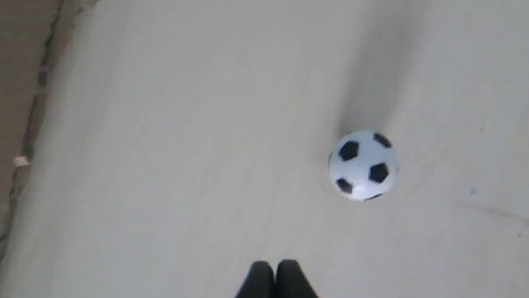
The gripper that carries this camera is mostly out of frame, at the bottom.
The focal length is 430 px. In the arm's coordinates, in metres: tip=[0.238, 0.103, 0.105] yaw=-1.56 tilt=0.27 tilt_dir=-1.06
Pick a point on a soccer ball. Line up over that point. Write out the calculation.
Soccer ball: pixel (363, 160)
Spot straight below the gripper: (222, 188)
Error right in the image ≈ 0.063 m
Error up in the image ≈ 0.020 m
Image right, in the arm's axes = (cos(yaw), sin(yaw)) = (cos(-1.56), sin(-1.56)) = (0.011, -1.000)
Image up, in the arm's axes = (-sin(yaw), cos(yaw)) = (1.000, 0.011)
Move = error right × image right + error up × image up = 0.063 × (0.011, -1.000) + 0.020 × (1.000, 0.011) = (0.021, -0.063) m
New position = tip + move = (0.238, 0.103) + (0.021, -0.063) = (0.259, 0.040) m
Length of the move = √(0.021² + (-0.063)²) = 0.066 m
Lined up already (within 0.02 m)? 0.066 ≥ 0.02, so no
